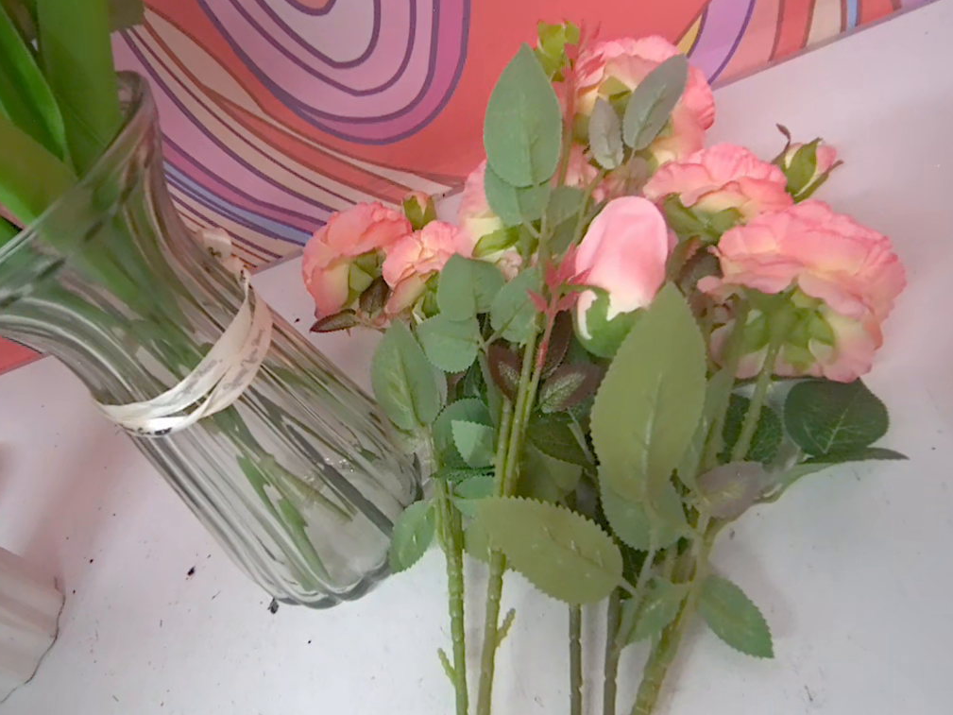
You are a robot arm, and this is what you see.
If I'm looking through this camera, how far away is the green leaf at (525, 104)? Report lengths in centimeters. 27.6 cm
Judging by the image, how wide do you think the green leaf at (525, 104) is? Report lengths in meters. 0.033 m
